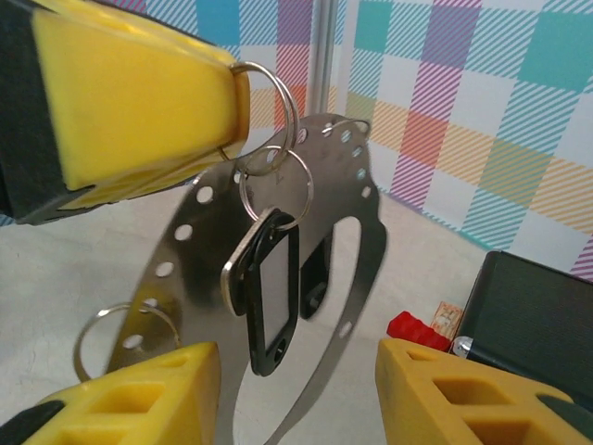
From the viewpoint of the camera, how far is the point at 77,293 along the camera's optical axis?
1.516ft

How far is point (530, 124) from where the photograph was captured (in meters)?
0.530

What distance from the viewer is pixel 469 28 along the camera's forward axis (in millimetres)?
567

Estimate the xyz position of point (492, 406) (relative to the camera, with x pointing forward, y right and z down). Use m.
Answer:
(0.059, 0.033, 0.030)

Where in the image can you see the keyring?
(274,297)

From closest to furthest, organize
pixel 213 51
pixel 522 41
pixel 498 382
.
pixel 498 382 → pixel 213 51 → pixel 522 41

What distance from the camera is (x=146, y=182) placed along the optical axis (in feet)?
0.297

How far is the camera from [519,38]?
516mm

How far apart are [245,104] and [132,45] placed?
2.4cm

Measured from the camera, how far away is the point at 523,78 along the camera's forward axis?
0.524 metres

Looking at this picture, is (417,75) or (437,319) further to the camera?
(417,75)

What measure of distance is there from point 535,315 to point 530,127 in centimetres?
29.8

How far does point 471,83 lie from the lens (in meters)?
0.587

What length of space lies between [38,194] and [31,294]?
467 millimetres

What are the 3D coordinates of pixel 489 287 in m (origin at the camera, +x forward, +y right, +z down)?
(0.416, 0.227, 0.074)

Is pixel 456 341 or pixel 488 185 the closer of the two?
pixel 456 341

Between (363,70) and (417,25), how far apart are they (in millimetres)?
147

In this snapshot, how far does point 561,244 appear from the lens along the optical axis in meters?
0.535
